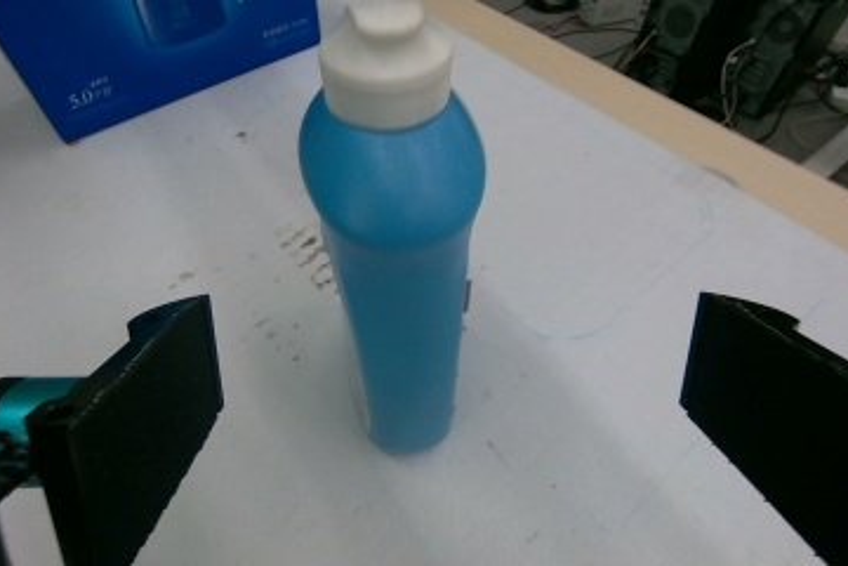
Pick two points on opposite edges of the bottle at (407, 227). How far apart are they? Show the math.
Real size ≈ 3.9 cm
Opposite edges: (321, 227), (469, 227)
Size in the image = 469 − 321 = 148 px
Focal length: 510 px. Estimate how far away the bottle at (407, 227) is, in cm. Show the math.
Distance from the camera = focal length × real size ÷ size in the image = 510 × 3.9 ÷ 148 = 13.4 cm
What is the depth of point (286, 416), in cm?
26.7
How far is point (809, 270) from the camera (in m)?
0.316
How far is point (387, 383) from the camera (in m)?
0.191
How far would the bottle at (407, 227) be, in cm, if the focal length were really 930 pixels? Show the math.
Distance from the camera = focal length × real size ÷ size in the image = 930 × 3.9 ÷ 148 = 24.5 cm
